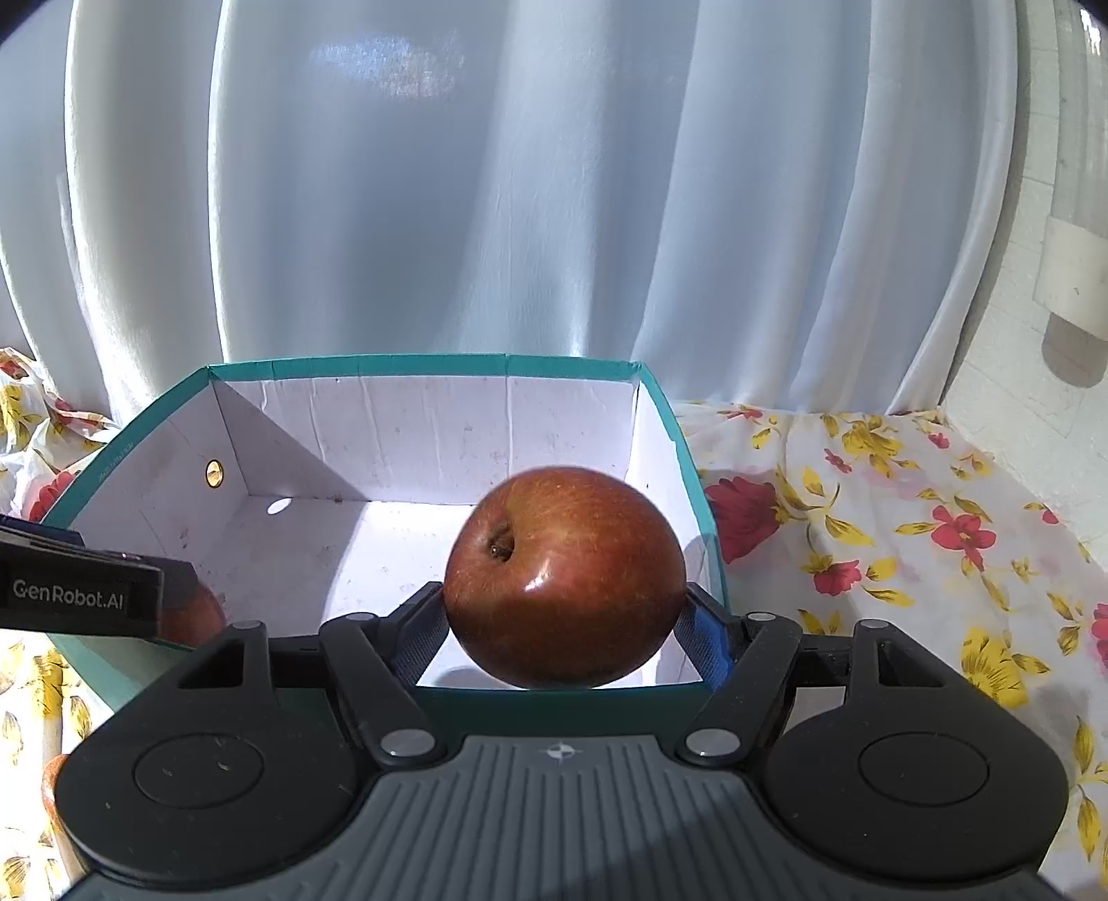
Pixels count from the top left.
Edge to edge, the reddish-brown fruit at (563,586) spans 6 cm.
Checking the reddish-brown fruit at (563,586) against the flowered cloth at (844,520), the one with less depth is the reddish-brown fruit.
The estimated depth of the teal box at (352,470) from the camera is 32 cm.
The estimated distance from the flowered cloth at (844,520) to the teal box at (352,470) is 35 cm.
